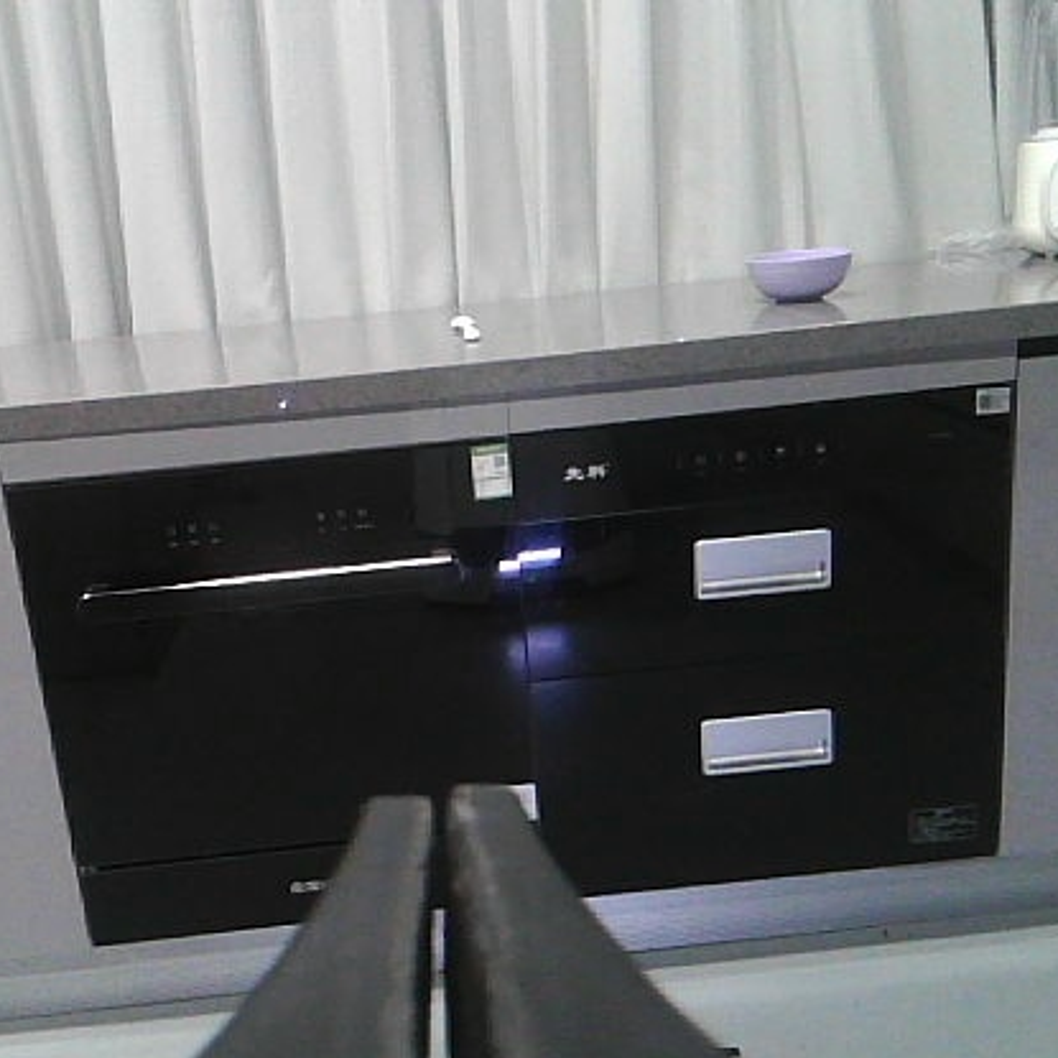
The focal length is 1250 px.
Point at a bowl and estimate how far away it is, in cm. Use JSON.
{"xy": [806, 274], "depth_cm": 157.4}
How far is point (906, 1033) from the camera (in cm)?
148.7
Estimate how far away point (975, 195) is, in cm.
199.4
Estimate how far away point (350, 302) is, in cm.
202.1
